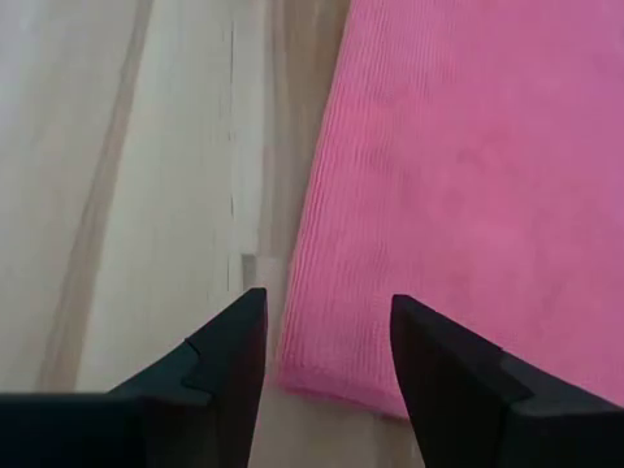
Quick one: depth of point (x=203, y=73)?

16.3 cm

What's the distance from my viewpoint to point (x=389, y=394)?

12.6 cm

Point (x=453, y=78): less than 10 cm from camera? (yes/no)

no

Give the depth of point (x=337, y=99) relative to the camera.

16.5 cm

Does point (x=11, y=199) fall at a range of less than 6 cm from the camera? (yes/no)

no

